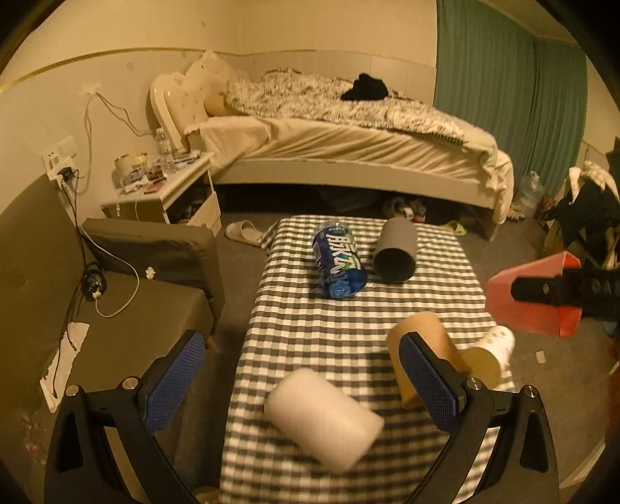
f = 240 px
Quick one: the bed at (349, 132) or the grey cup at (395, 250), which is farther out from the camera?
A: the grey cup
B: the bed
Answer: B: the bed
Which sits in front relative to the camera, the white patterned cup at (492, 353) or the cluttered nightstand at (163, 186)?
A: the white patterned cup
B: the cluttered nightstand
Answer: A: the white patterned cup
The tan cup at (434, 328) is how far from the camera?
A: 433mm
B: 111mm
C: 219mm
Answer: C: 219mm
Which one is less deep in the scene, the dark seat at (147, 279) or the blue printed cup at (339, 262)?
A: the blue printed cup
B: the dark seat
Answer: A: the blue printed cup
